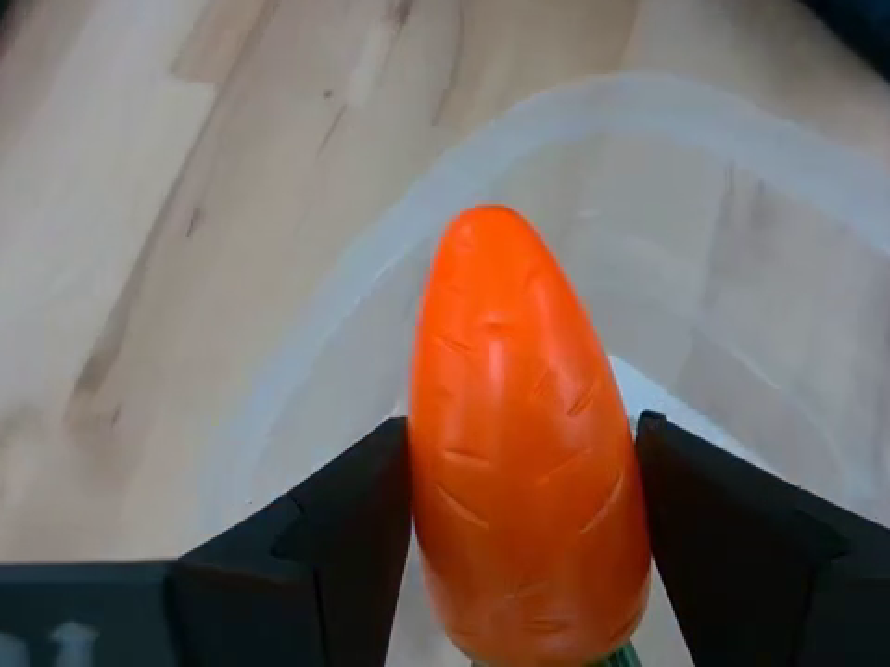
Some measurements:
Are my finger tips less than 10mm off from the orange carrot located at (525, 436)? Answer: No
